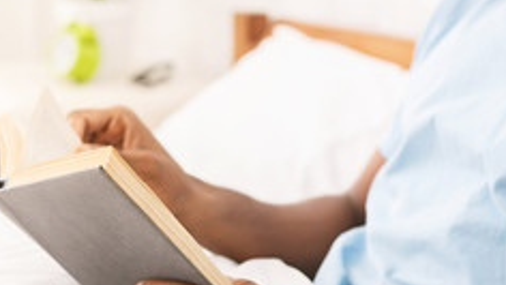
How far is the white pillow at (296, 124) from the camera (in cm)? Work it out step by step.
Endpoints: (173, 112), (356, 180)
True size ≈ 26.6 cm
Apparent size = √((356 - 173)² + (180 - 112)²) = 195 px
Focal length ≈ 1120 px
Distance from the camera = focal length × true size / apparent size = 1120 × 26.6 / 195 = 152.8 cm
